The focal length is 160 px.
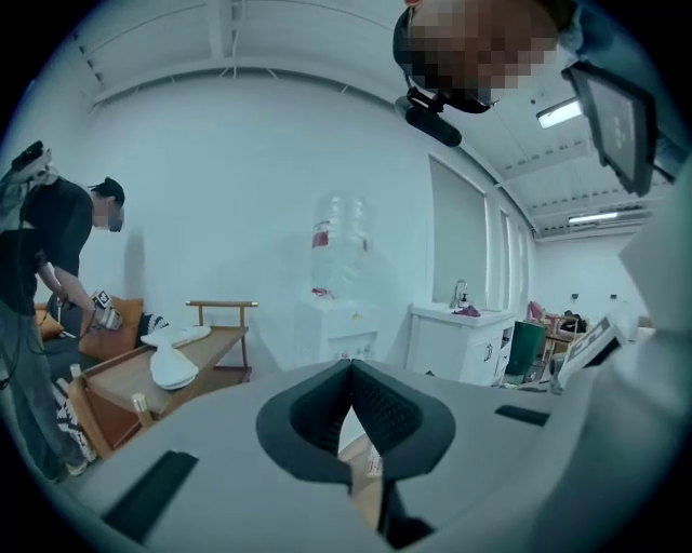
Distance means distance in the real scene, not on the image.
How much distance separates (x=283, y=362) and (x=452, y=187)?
2.340 metres

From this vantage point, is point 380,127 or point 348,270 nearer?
point 348,270

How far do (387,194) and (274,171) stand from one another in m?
0.804

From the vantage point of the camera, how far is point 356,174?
1.048m

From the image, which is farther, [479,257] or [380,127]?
[479,257]

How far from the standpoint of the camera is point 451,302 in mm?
1314

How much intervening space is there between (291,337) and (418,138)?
2127 millimetres

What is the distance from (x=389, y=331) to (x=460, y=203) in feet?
5.575

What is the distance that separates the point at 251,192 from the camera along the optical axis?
826mm

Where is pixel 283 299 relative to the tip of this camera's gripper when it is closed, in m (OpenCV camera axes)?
(-0.370, 0.073, 0.776)

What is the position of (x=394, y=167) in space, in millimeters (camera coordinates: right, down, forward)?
(379, -899, 1167)

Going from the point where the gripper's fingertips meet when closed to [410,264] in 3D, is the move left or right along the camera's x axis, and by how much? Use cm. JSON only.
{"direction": "right", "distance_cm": 46.1}

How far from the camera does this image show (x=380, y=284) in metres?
1.080

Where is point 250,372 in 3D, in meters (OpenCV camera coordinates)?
(-0.493, 0.480, 0.687)

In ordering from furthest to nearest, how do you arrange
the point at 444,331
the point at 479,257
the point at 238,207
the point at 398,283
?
1. the point at 479,257
2. the point at 398,283
3. the point at 444,331
4. the point at 238,207

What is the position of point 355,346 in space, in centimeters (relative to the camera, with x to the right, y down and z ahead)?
(2.8, 26.5, 59.9)

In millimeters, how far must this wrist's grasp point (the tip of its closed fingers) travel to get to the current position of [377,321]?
573

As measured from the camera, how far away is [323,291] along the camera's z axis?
63.1 cm

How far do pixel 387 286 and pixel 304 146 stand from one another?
1.137 m

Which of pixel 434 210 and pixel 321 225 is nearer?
pixel 321 225

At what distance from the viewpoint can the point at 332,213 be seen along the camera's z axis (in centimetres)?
63.6

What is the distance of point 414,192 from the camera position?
123.1 cm

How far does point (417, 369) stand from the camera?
1047 mm

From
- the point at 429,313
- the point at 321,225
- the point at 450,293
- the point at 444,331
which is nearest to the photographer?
the point at 321,225

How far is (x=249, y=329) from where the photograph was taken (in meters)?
0.814

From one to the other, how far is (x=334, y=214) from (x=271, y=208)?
0.479 metres

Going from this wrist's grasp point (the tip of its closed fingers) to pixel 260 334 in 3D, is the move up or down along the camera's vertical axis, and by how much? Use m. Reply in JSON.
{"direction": "down", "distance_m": 0.269}
